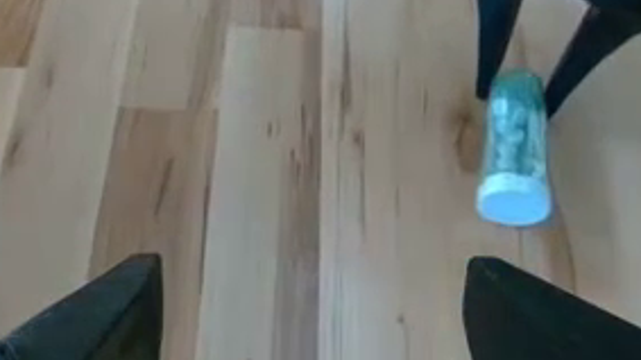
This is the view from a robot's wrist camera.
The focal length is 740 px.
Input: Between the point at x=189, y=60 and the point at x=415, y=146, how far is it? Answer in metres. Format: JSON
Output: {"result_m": 0.107}
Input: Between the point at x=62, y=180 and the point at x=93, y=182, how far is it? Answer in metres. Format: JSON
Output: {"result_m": 0.013}
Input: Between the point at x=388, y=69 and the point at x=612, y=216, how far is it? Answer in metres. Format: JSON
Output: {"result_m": 0.112}
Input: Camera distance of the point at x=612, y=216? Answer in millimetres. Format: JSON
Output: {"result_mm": 304}
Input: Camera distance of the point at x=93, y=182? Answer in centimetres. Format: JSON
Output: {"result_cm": 29.1}
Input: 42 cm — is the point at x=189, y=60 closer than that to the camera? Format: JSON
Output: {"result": true}
